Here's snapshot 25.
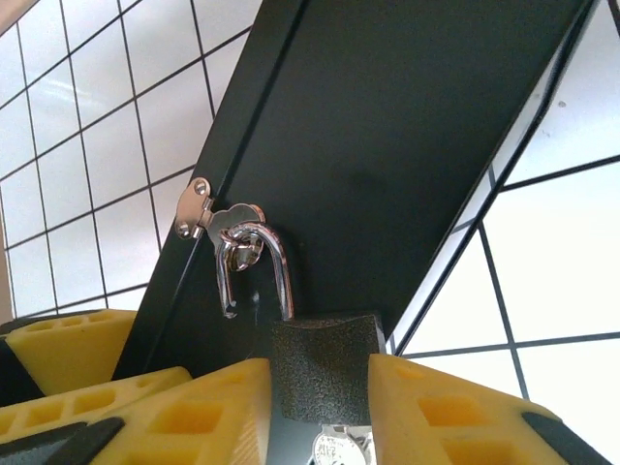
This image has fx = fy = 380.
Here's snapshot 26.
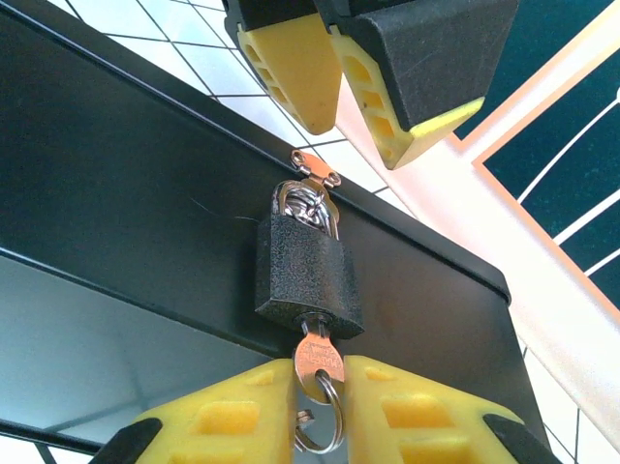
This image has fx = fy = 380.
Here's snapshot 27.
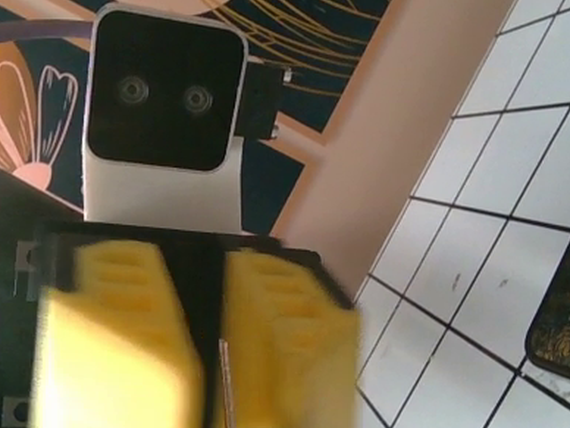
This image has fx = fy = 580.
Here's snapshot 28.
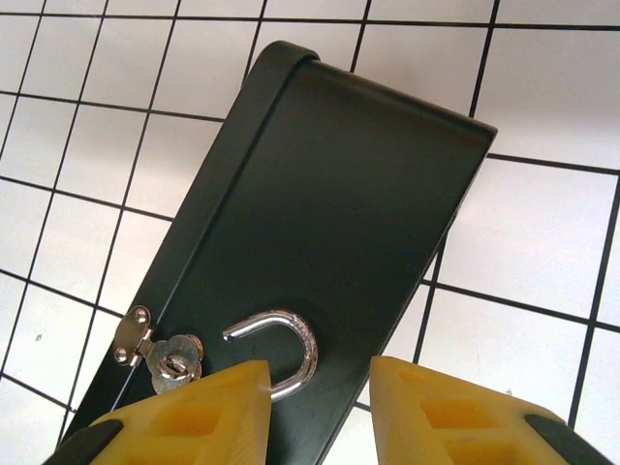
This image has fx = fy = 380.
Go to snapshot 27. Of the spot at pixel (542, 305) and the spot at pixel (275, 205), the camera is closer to the spot at pixel (542, 305).
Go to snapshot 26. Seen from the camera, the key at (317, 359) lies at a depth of 9.3 cm.
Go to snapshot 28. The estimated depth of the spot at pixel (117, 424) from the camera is 6.3 cm.
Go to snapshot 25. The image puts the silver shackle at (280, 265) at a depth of 11.2 cm.
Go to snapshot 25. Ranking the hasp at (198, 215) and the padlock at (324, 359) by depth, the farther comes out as the hasp.
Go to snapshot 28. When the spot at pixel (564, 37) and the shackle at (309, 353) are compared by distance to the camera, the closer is the shackle at (309, 353).
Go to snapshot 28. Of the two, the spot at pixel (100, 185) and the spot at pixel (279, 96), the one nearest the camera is the spot at pixel (279, 96).
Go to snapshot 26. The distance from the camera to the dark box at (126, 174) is 10.7 cm.
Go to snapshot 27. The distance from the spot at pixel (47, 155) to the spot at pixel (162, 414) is 64.9 cm.
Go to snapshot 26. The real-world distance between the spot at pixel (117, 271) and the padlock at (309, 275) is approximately 4.8 cm.
